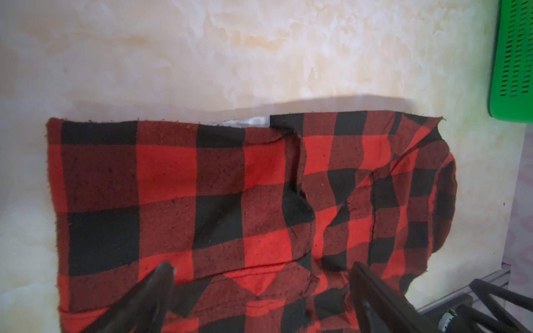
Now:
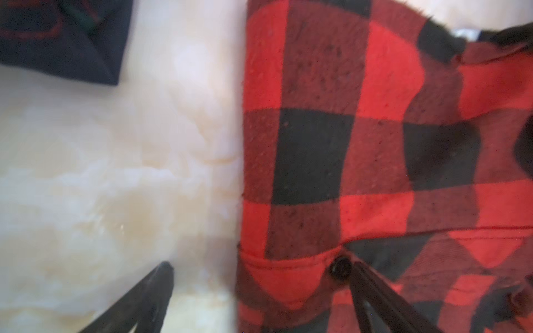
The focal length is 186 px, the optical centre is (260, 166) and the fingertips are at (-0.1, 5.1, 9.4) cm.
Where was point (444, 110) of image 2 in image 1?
[231, 183]
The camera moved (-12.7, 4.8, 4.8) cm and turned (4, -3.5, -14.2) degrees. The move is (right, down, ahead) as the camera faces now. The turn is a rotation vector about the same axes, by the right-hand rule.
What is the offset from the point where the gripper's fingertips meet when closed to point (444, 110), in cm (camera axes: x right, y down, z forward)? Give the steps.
Same point in image 1: (231, 183)
Lens distortion: small
With the camera's turn undone = (231, 183) rotated by (-4, 3.5, 14.2) degrees = (237, 190)
Parallax in x = 237 - 444 = -207 px
Pixels from centre = 237 - 260 = -23 px
Depth = (focal length * move right - pixels from centre * move ahead) / parallax = (186 * (-12.7) - (-23) * 4.8) / (-207) = (-2362.2 - (-110.4)) / (-207) = -2251.8 / (-207) = 10.9 cm
Right of the camera: about 10.8 cm
Down from the camera: about -3.1 cm
Offset = (right, down, depth) - fingertips = (10.8, -3.1, 10.9) - (-0.1, 5.1, 9.4) = (10.9, -8.2, 1.5) cm
Between the fingers? no
